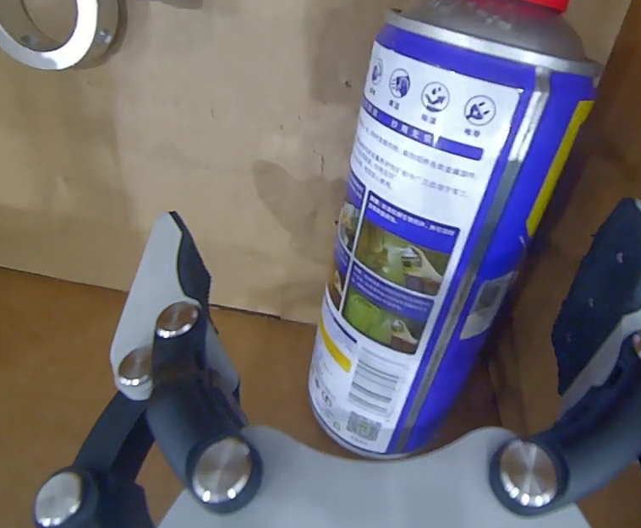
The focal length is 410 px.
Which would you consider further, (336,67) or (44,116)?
(44,116)

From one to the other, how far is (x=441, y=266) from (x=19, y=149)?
18.9 cm

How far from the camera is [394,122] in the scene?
0.102 m

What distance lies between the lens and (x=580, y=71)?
0.085 meters

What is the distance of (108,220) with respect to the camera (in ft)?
0.669

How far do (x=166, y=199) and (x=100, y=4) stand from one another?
0.265ft

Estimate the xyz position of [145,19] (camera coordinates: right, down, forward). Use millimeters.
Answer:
(-68, -91, 150)

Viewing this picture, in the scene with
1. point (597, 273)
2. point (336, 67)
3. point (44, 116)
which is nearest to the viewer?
point (597, 273)

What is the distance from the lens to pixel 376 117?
0.108 m

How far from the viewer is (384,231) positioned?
0.118 meters

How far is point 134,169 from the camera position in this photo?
0.185 metres

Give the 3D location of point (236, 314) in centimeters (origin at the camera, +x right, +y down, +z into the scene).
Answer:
(-4.4, 2.5, 23.0)

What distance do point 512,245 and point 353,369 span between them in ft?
0.237

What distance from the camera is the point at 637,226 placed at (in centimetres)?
7.8

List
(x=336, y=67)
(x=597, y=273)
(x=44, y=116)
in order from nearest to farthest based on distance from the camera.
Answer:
(x=597, y=273), (x=336, y=67), (x=44, y=116)

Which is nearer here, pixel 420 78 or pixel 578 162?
pixel 420 78

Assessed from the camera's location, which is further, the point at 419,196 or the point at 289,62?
the point at 289,62

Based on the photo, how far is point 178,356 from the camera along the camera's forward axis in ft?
0.283

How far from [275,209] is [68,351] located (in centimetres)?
11.6

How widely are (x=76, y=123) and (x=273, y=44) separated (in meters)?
0.093

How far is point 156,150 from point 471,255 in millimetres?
138

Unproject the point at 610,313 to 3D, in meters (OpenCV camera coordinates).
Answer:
(0.060, 0.012, 0.078)

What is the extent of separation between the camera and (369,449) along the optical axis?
170mm
